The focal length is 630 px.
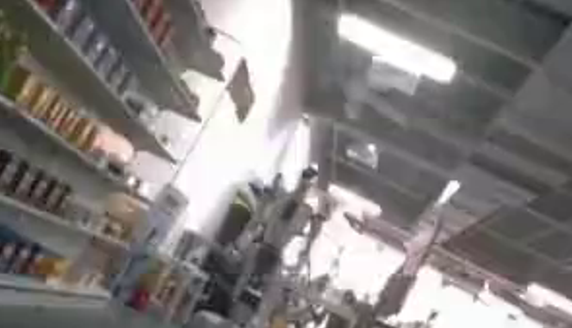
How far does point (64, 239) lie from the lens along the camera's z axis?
355.3 cm

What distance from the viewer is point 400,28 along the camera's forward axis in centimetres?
573.9

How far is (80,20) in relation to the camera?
2700mm

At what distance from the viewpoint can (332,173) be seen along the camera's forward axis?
8133 millimetres
